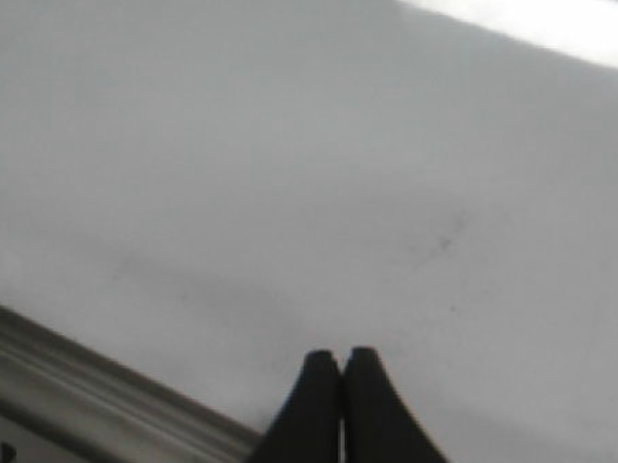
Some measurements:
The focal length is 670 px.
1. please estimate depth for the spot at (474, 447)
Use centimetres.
about 15.4 cm
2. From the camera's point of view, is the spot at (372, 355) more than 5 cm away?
yes
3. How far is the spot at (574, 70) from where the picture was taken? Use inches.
about 6.3 in
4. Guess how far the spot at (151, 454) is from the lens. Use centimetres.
about 15.7 cm
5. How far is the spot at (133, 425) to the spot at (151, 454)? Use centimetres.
about 0.8 cm
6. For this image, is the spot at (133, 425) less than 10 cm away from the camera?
no
